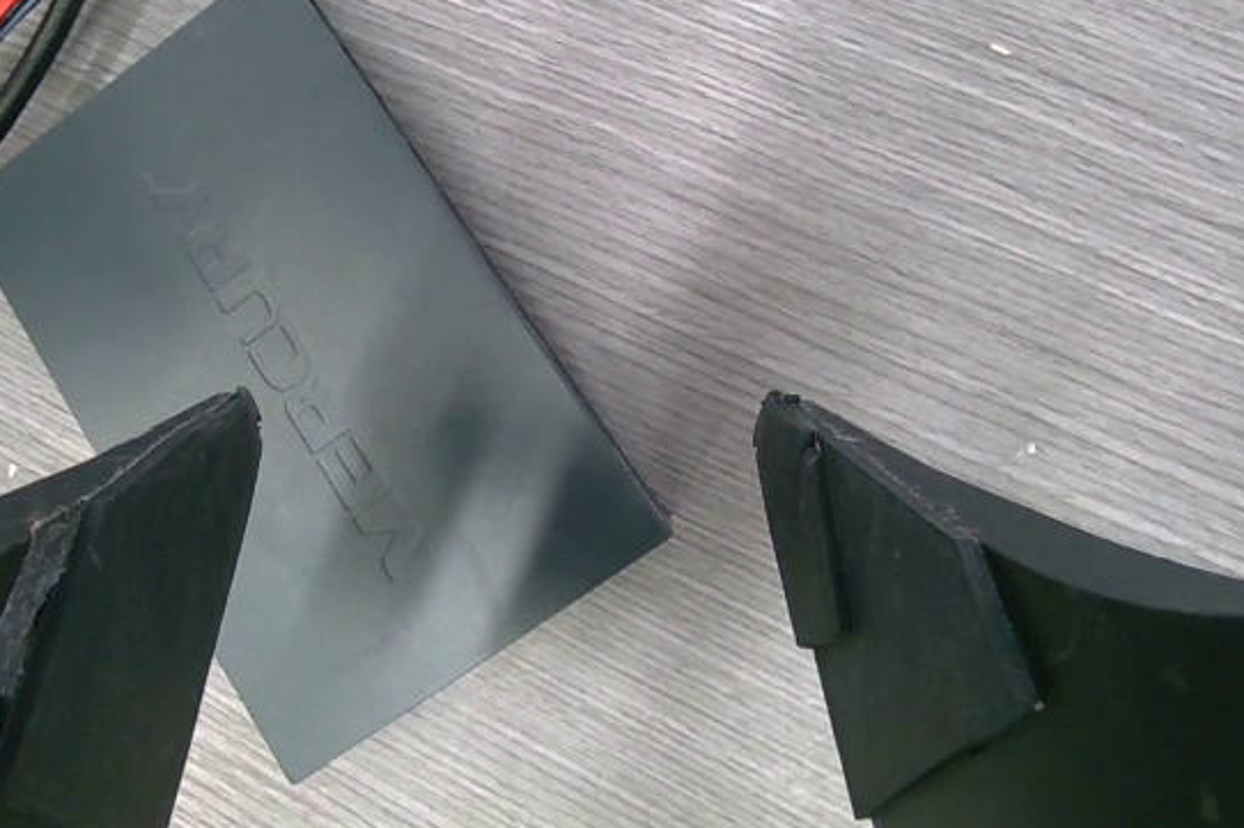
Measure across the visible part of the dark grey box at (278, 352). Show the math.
Real size ≈ 15.5 cm
Edges: (102, 92), (483, 656)
Apparent size = √((483 - 102)² + (656 - 92)²) = 681 px
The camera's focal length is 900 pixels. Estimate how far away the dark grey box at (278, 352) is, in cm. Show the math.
Depth = focal length × real size / apparent size = 900 × 15.5 / 681 = 20.5 cm
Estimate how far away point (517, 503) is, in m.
0.188
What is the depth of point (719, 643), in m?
0.204
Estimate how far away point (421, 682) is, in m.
0.189
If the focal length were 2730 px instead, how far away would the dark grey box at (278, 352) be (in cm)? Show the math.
Depth = focal length × real size / apparent size = 2730 × 15.5 / 681 = 62.1 cm
